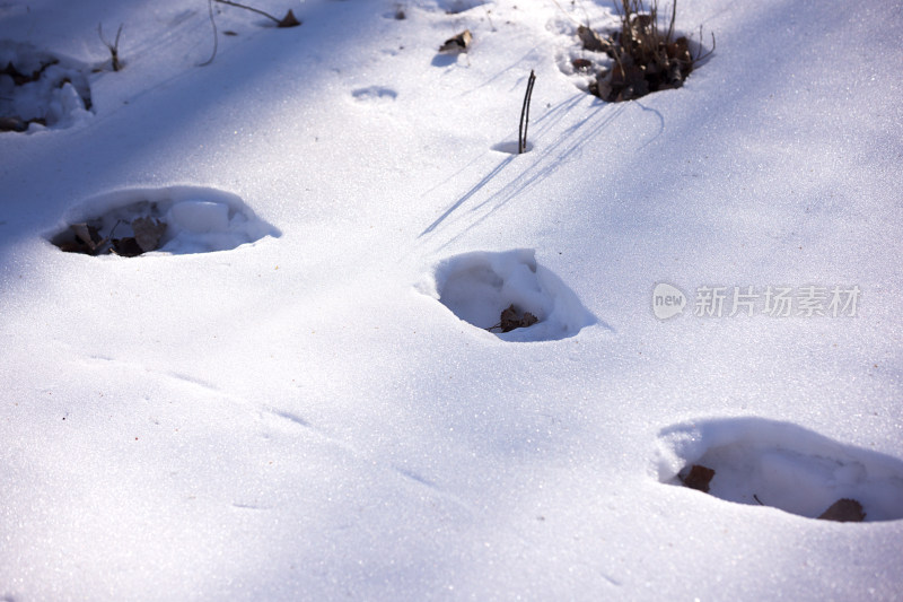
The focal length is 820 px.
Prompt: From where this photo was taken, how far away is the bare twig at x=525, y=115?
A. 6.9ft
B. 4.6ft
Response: B.

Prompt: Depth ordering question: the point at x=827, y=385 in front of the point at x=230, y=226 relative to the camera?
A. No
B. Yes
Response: B.

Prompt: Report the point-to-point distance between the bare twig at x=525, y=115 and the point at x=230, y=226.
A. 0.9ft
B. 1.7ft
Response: B.

